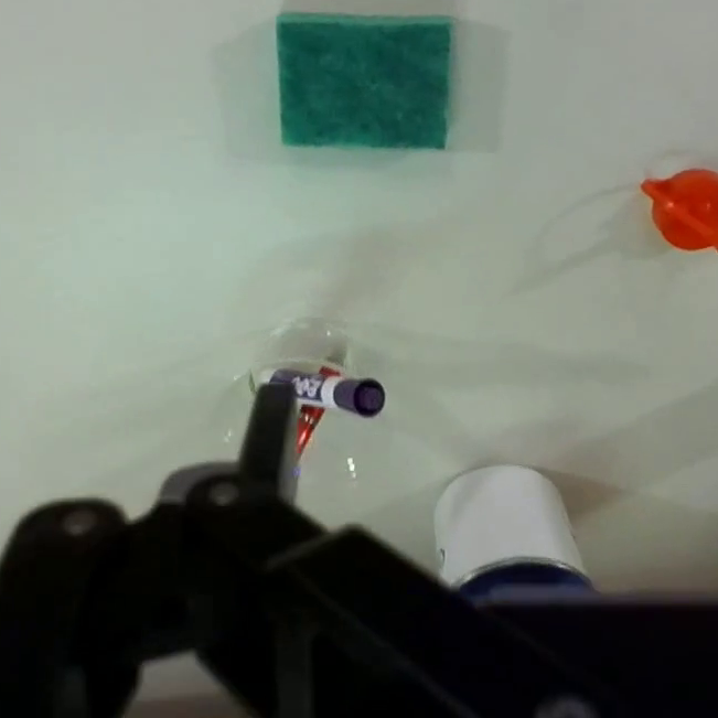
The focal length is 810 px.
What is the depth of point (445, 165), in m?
0.430
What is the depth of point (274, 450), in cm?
12.9
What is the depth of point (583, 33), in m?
0.394
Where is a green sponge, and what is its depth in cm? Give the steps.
Location: (366, 65)
Opposite edges: (279, 79), (449, 83)
Size in pixels = √((449 - 279)² + (83 - 79)²) = 170 px
Real size ≈ 8.5 cm
Depth = focal length × real size / size in pixels = 810 × 8.5 / 170 = 40.5 cm
